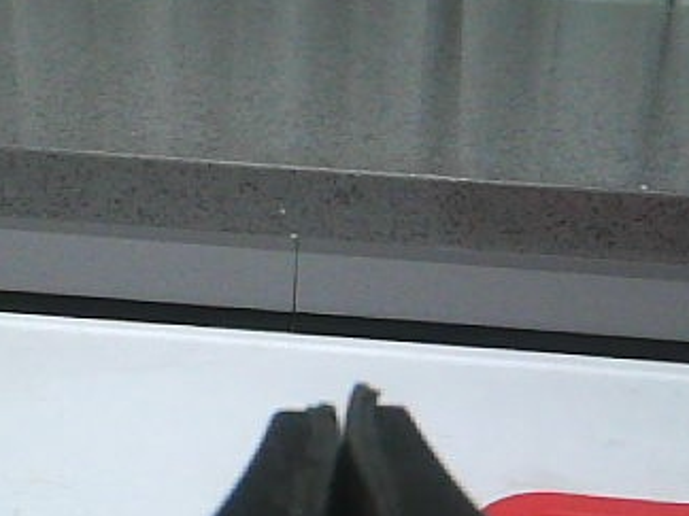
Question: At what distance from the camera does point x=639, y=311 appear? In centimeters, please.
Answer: 56.7 cm

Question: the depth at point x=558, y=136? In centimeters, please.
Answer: 61.4 cm

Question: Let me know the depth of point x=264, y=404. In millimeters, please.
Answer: 508 mm

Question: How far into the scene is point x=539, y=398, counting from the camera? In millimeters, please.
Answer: 528 mm

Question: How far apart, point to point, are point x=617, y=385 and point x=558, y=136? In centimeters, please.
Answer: 15.5 cm

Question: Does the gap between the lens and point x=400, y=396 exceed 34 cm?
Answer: yes

